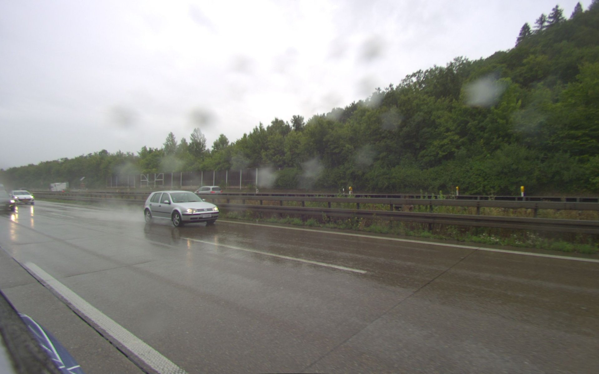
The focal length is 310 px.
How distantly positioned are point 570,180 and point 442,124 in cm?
1203

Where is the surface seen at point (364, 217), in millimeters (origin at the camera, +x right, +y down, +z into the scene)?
(2489, 1096, 11052)

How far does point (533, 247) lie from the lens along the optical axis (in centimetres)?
779

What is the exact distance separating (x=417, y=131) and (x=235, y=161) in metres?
31.0

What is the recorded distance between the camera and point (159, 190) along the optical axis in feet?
243

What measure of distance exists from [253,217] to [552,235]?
1103cm

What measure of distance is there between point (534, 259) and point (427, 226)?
111 inches

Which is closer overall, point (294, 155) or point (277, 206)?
point (277, 206)

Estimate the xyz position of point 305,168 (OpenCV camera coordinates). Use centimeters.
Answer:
(151, -246, 4559)

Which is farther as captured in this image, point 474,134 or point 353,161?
point 353,161

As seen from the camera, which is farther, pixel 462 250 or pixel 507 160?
pixel 507 160

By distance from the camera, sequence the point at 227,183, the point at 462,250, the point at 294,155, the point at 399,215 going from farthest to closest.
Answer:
1. the point at 227,183
2. the point at 294,155
3. the point at 399,215
4. the point at 462,250

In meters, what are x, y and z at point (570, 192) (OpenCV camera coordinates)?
(23.43, 0.57, 26.49)

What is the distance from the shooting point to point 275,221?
13.8 meters

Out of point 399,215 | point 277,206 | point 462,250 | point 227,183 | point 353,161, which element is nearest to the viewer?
point 462,250

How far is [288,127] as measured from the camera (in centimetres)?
5924

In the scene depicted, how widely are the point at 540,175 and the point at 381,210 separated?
80.9ft

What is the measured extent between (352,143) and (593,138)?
2510 centimetres

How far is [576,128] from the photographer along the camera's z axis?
1127 inches

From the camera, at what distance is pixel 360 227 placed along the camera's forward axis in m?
11.0

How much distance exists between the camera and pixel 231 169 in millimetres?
56455

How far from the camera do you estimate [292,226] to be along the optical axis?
12.9 meters

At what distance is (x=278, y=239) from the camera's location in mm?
13734
